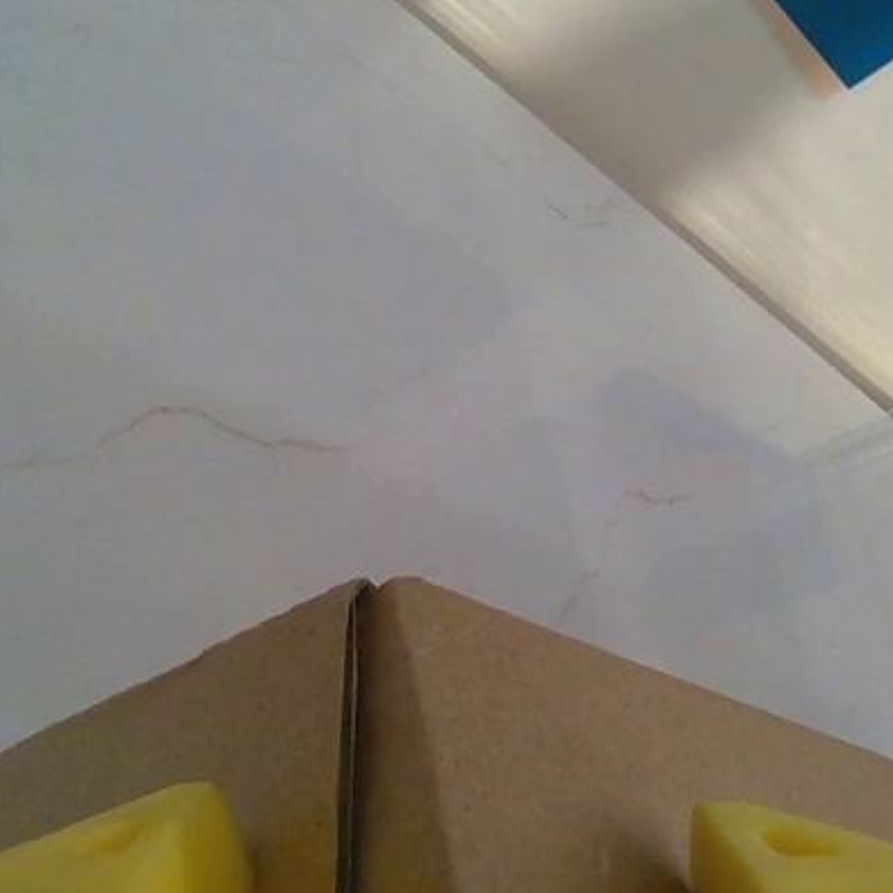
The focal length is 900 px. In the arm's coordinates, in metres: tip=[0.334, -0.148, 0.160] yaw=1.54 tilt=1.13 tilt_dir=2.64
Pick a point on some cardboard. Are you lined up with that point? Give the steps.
Cardboard: at (509, 809)
Going straight down, the gripper lands at: (455, 844)
Gap right in the image ≈ -0.004 m
Gap up in the image ≈ 0.002 m
Image right, in the arm's axes = (cos(yaw), sin(yaw)) = (cos(1.54), sin(1.54)) = (0.031, 1.000)
Image up, in the arm's axes = (-sin(yaw), cos(yaw)) = (-1.000, 0.031)
Move = gap right × image right + gap up × image up = -0.004 × (0.031, 1.000) + 0.002 × (-1.000, 0.031) = (-0.002, -0.004) m
New position = tip + move = (0.334, -0.148) + (-0.002, -0.004) = (0.332, -0.152) m
Distance to move = √((-0.002)² + (-0.004)²) = 0.004 m
Lined up (within 0.02 m)? 0.004 < 0.02, so yes
